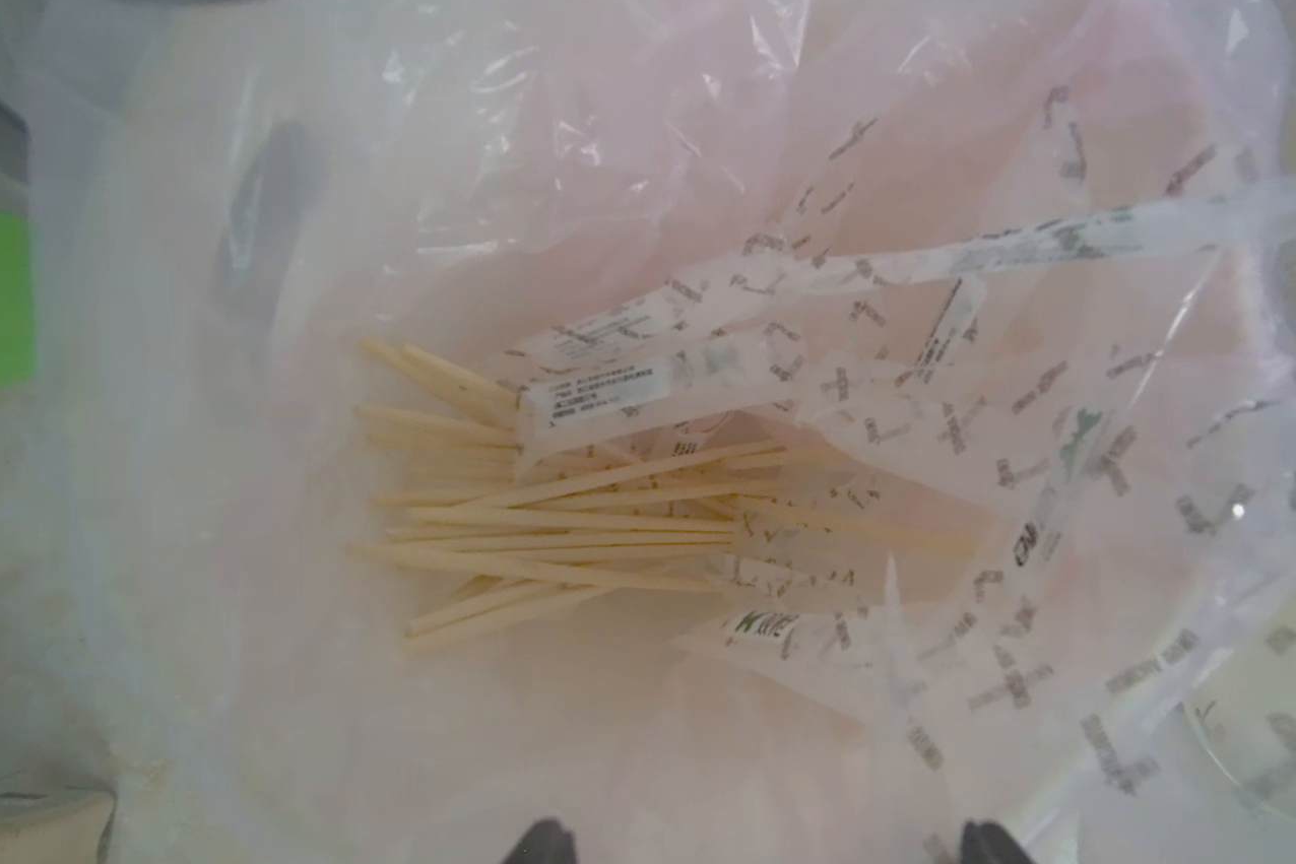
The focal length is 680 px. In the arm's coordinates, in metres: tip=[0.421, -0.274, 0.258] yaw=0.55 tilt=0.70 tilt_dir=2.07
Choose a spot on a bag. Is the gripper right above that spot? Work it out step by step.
Bag: at (702, 81)
Going straight down, the gripper lands at: (730, 696)
Error right in the image ≈ -0.010 m
Error up in the image ≈ 0.155 m
Image right, in the arm's axes = (cos(yaw), sin(yaw)) = (cos(0.55), sin(0.55)) = (0.853, 0.523)
Image up, in the arm's axes = (-sin(yaw), cos(yaw)) = (-0.523, 0.853)
Move = error right · image right + error up · image up = -0.010 · (0.853, 0.523) + 0.155 · (-0.523, 0.853) = (-0.090, 0.127) m
Target = tip + move = (0.421, -0.274) + (-0.090, 0.127) = (0.331, -0.147) m
Length of the move = √((-0.090)² + 0.127²) = 0.156 m
Lined up (within 0.02 m)? 0.156 ≥ 0.02, so no
